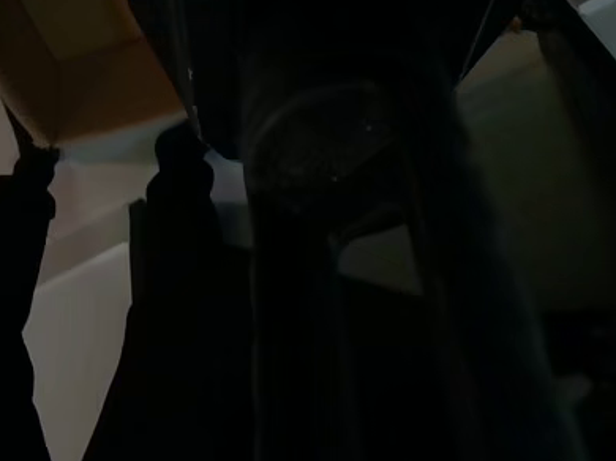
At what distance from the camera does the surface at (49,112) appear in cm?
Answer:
about 72.1 cm
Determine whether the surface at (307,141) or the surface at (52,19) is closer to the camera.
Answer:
the surface at (307,141)
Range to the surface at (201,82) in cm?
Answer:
about 7.2 cm
